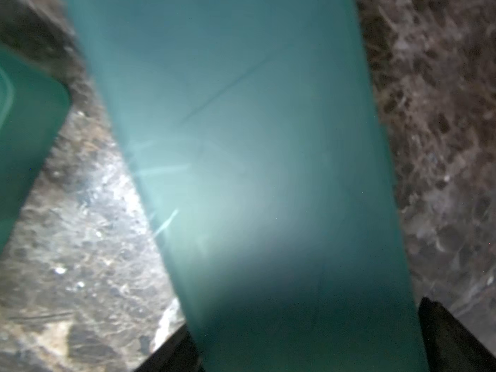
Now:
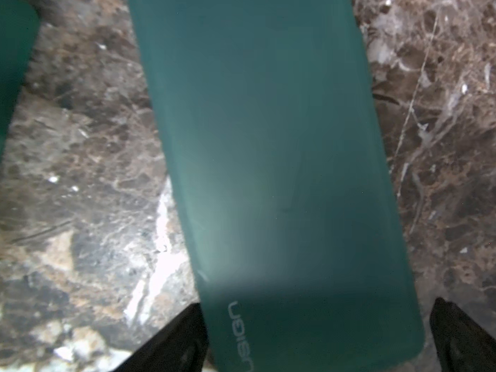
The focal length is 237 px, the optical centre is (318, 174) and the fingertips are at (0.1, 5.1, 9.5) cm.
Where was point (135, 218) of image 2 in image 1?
[136, 324]
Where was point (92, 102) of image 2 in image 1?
[112, 205]
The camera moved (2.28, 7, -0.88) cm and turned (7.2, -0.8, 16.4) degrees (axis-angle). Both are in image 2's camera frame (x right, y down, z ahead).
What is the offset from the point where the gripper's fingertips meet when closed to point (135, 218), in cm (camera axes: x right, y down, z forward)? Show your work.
Match in image 1: (136, 324)
Lens distortion: small
With the camera's turn undone = (136, 324) rotated by (-7.2, 0.8, -16.4) degrees = (181, 419)
Shift in y = 419 - 218 = 201 px
Pixels from centre = 419 - 174 = 245 px
Depth = (focal length * move down - pixels from centre * move ahead) / shift = (237 * 7 - 245 * (-0.88)) / 201 = (1659 - (-215.6)) / 201 = 1874.6 / 201 = 9.3 cm
Right of the camera = (x - centre x) * depth / focal length = (135 - 318) * 9.3 / 237 = -7.2 cm
Down from the camera = (y - centre y) * depth / focal length = (218 - 174) * 9.3 / 237 = 1.7 cm
Offset = (right, down, depth) - fingertips = (-7.2, 1.7, 9.3) - (0.1, 5.1, 9.5) = (-7.3, -3.4, -0.2) cm
Would the fingertips close on that exact spot? no
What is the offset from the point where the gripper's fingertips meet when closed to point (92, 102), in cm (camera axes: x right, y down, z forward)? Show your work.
Match in image 1: (112, 205)
Lens distortion: small
With the camera's turn undone = (112, 205) rotated by (-7.2, 0.8, -16.4) degrees = (131, 294)
Shift in y = 294 - 102 = 192 px
Pixels from centre = 294 - 174 = 120 px
Depth = (focal length * move down - pixels from centre * move ahead) / shift = (237 * 7 - 120 * (-0.88)) / 192 = (1659 - (-105.6)) / 192 = 1764.6 / 192 = 9.2 cm
Right of the camera: about -8.8 cm
Down from the camera: about -2.6 cm
Offset = (right, down, depth) - fingertips = (-8.8, -2.6, 9.2) - (0.1, 5.1, 9.5) = (-8.9, -7.7, -0.3) cm
Would the fingertips close on that exact spot? no
